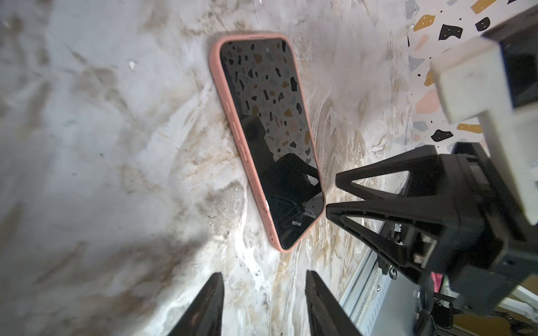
End to end, the glossy black phone near (270, 122) spans about 15.2 centimeters.
The glossy black phone near (270, 122) sits 14.2 centimeters from the camera.
